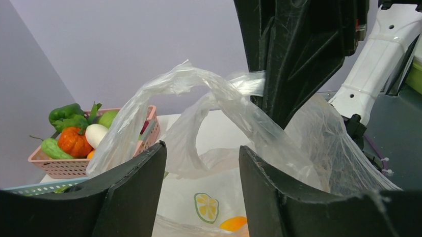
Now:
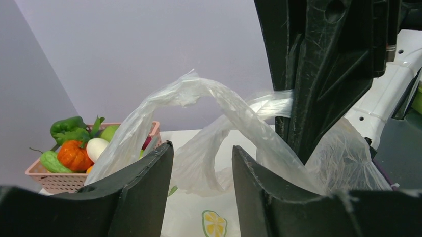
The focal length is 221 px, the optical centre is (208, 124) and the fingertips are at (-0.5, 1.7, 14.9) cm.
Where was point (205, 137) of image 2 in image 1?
[187, 119]
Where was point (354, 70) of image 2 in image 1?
[325, 50]
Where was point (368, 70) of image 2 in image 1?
[340, 50]
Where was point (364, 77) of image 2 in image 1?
[337, 55]
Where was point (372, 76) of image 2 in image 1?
[344, 54]
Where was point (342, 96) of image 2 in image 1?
[318, 74]
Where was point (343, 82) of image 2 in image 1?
[316, 61]
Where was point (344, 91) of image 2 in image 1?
[320, 69]
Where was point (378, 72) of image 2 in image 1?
[349, 51]
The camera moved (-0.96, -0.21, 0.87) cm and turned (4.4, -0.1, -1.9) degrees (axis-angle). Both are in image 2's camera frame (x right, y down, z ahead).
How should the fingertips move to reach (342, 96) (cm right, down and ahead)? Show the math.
Match in image 1: (318, 74)
Lens distortion: small
Without the rotation = (318, 74) rotated by (-4.4, 0.1, 1.9) degrees = (318, 95)
Shift in x = 318 - 342 = -24 px
Pixels from centre = 318 - 208 = 110 px
Depth = (focal length * move right - pixels from centre * move ahead) / shift = (221 * (-0.96) - 110 * 0.87) / (-24) = (-212.16 - 95.7) / (-24) = -307.86 / (-24) = 12.8 cm
Right of the camera = (x - centre x) * depth / focal length = (342 - 208) * 12.8 / 221 = 7.8 cm
Down from the camera = (y - centre y) * depth / focal length = (96 - 124) * 12.8 / 221 = -1.6 cm
From the fingertips = (right, down, depth) - fingertips = (7.8, -1.6, 12.8) - (-0.5, 1.7, 14.9) = (8.3, -3.3, -2.1) cm
Between the fingers? no
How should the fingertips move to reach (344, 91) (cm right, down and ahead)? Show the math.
Match in image 1: (320, 69)
Lens distortion: small
Without the rotation = (320, 69) rotated by (-4.4, 0.1, 1.9) degrees = (320, 90)
Shift in x = 320 - 344 = -24 px
Pixels from centre = 320 - 208 = 112 px
Depth = (focal length * move right - pixels from centre * move ahead) / shift = (221 * (-0.96) - 112 * 0.87) / (-24) = (-212.16 - 97.44) / (-24) = -309.6 / (-24) = 12.9 cm
Right of the camera = (x - centre x) * depth / focal length = (344 - 208) * 12.9 / 221 = 7.9 cm
Down from the camera = (y - centre y) * depth / focal length = (91 - 124) * 12.9 / 221 = -1.9 cm
From the fingertips = (right, down, depth) - fingertips = (7.9, -1.9, 12.9) - (-0.5, 1.7, 14.9) = (8.4, -3.6, -2.0) cm
Between the fingers? no
